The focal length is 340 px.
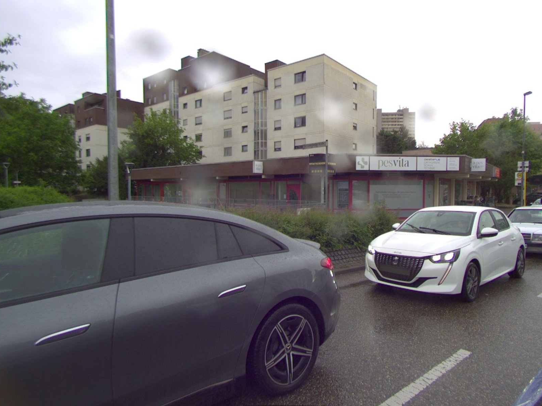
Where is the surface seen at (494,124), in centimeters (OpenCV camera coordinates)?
(2871, -974, 4198)

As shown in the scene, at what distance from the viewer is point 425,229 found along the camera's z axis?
6.01 m

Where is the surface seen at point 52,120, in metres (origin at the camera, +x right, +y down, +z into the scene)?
(-23.85, -8.69, 37.71)

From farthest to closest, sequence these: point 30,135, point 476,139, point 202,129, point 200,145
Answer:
point 202,129
point 200,145
point 476,139
point 30,135

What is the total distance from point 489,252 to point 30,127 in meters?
41.7

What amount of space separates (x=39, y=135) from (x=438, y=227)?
139ft

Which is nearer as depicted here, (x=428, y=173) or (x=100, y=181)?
(x=428, y=173)

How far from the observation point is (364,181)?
21507 mm

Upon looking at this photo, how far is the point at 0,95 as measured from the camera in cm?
688

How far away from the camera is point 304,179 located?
78.4 feet

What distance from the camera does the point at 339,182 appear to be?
2206cm

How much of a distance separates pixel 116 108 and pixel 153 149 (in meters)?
36.4

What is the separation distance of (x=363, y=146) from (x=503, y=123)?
17105 mm

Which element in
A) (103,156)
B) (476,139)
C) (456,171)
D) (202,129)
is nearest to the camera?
(456,171)

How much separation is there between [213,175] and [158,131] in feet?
59.5

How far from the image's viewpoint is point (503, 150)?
36111 mm

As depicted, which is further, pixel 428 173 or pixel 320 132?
pixel 320 132

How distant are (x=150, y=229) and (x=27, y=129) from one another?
43.3 m

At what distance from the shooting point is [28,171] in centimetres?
4223

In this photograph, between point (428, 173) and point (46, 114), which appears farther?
point (46, 114)

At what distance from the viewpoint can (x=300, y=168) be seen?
2234cm

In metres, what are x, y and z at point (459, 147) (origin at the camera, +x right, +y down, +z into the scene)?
(24.04, -6.85, 41.88)

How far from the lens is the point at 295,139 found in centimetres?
4299
